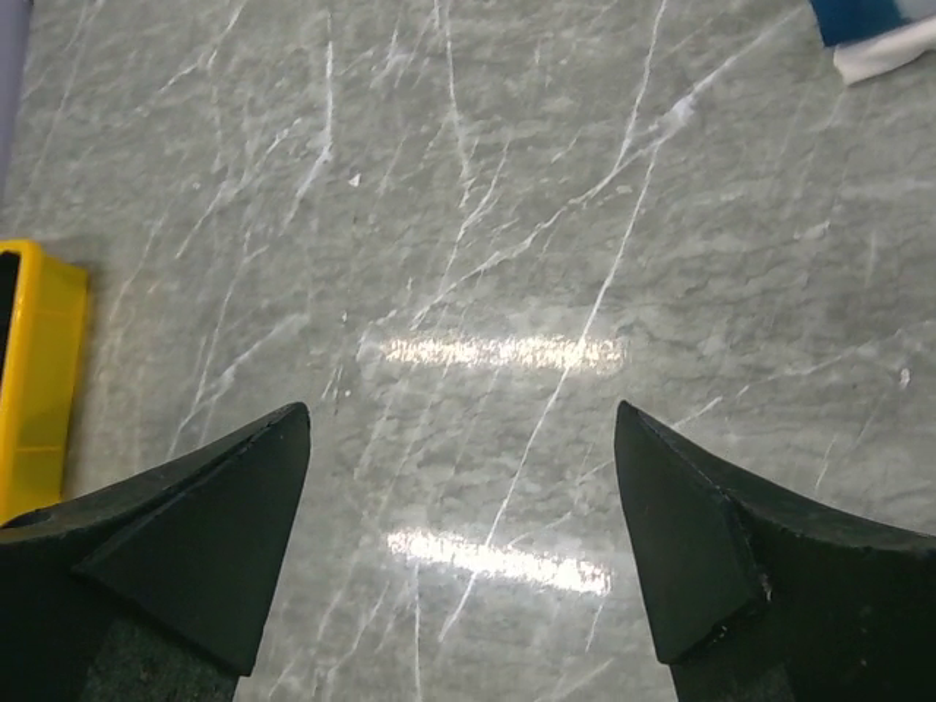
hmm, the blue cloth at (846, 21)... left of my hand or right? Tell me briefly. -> The answer is right.
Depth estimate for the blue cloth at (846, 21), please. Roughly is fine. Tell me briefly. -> About 281 mm.
